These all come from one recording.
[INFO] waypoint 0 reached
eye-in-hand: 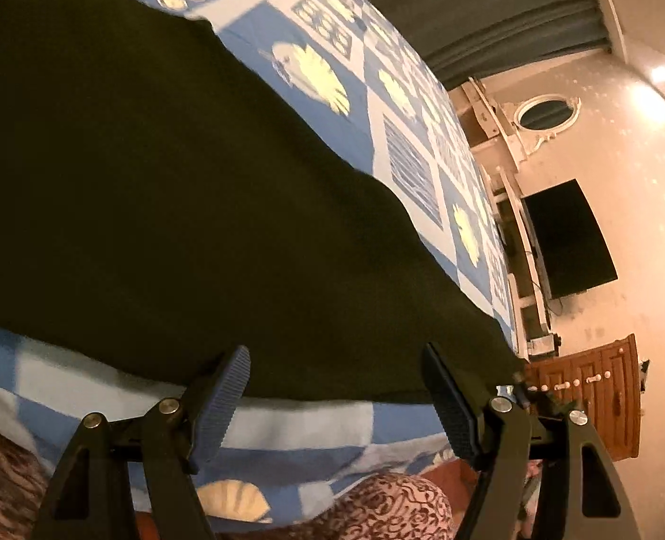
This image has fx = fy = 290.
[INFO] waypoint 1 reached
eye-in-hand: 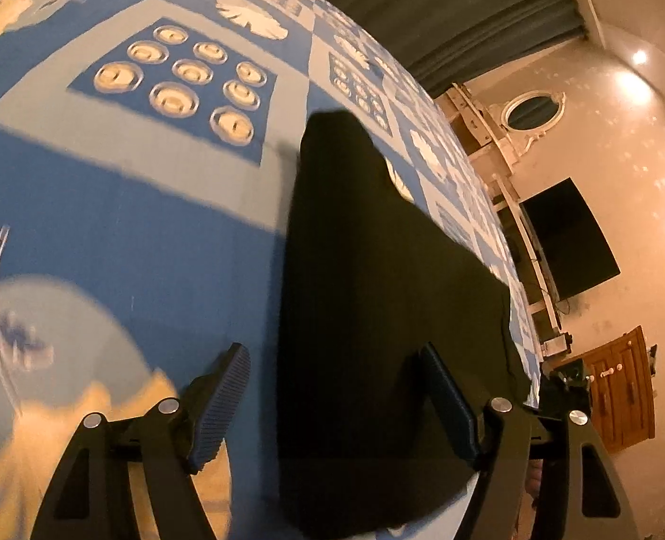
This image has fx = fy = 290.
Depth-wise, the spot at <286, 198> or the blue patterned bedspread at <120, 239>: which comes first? The blue patterned bedspread at <120, 239>.
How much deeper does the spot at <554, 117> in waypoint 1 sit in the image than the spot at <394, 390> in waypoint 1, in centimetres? 177.1 centimeters.
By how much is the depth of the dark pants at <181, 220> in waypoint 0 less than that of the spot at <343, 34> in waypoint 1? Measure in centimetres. 50.5 centimeters.
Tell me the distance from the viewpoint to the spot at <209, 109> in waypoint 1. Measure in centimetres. 16.4 centimeters.
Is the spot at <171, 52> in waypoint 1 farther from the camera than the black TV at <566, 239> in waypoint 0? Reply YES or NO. NO.
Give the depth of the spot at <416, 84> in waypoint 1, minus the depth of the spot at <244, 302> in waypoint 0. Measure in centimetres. 104.6 centimeters.
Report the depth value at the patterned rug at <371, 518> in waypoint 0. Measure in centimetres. 18.8 centimeters.
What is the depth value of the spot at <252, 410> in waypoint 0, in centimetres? 14.0 centimeters.
